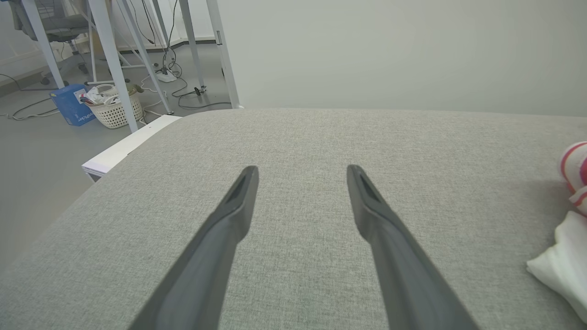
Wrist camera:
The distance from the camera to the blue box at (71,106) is 47.1 inches.
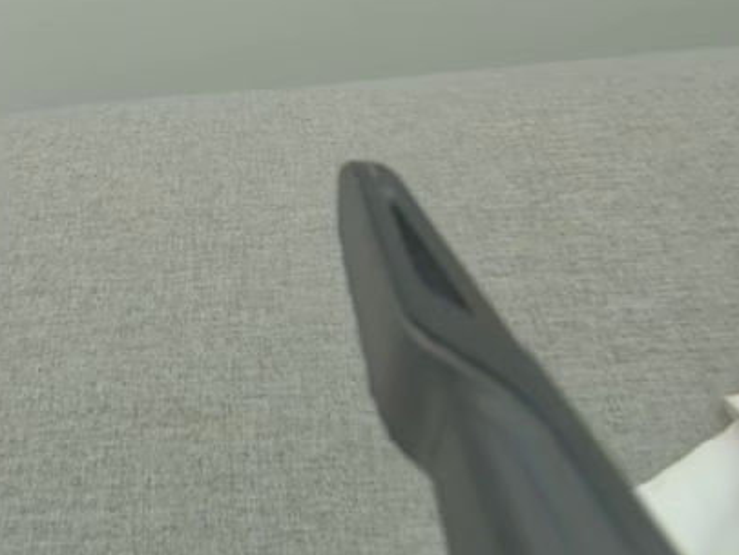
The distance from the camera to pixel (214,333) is 10.3 inches.
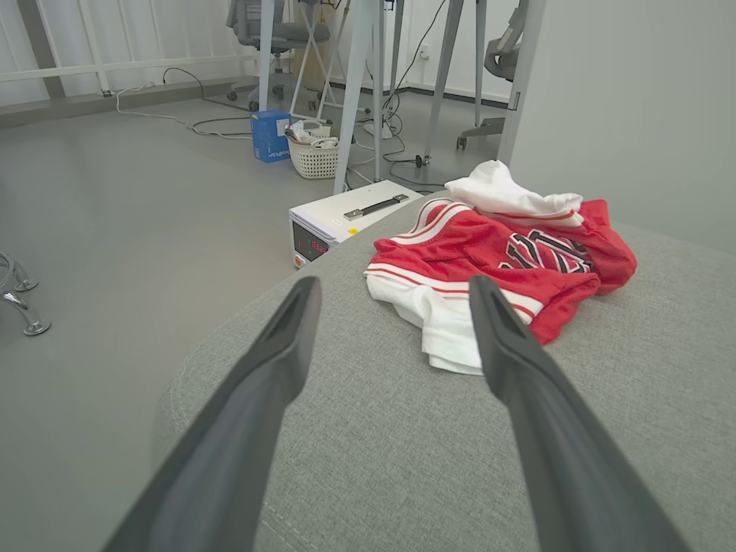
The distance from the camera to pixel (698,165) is 22.1 inches.
